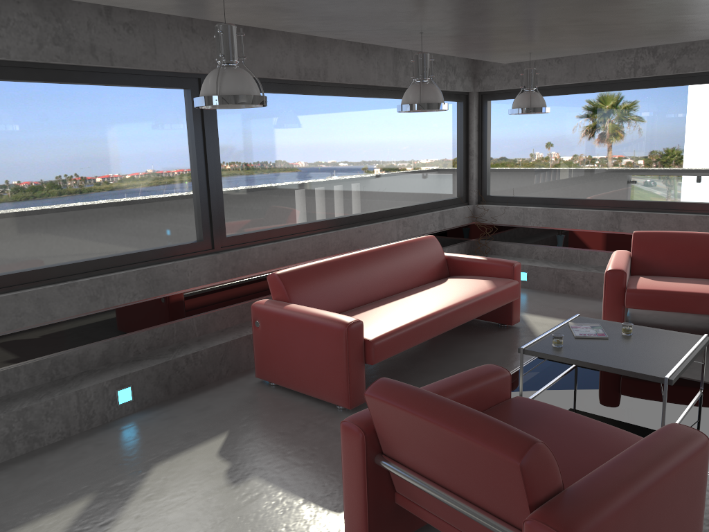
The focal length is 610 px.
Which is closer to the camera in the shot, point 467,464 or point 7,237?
point 467,464

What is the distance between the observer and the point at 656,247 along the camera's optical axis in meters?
6.06

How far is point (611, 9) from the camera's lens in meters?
3.91

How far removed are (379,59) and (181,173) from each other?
271cm

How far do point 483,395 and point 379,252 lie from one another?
2.75 m

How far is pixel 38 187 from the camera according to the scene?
4.25 m

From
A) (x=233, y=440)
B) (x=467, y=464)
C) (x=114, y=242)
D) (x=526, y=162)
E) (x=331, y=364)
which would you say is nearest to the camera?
(x=467, y=464)

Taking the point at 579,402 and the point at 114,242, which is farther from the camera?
the point at 114,242

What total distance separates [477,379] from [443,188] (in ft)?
17.1

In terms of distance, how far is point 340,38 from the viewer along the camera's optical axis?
465cm

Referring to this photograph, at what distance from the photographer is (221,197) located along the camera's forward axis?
5.35 metres

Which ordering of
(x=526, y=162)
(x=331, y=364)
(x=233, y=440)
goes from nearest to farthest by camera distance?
(x=233, y=440)
(x=331, y=364)
(x=526, y=162)

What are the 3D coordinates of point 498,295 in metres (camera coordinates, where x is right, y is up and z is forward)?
(1.31, -0.27, 5.58)

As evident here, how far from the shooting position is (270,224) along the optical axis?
587cm

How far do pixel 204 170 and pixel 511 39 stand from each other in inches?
108

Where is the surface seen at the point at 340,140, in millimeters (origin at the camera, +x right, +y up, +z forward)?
(-143, 1322, 6494)

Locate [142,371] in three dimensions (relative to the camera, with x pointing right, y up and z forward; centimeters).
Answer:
(-154, -77, 448)

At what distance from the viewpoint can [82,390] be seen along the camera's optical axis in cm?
415

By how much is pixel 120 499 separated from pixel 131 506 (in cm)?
11

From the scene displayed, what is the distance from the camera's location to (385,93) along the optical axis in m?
6.88

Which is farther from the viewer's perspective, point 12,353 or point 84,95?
point 84,95

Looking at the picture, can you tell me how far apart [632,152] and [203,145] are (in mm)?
4914

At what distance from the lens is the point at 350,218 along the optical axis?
6.66 meters
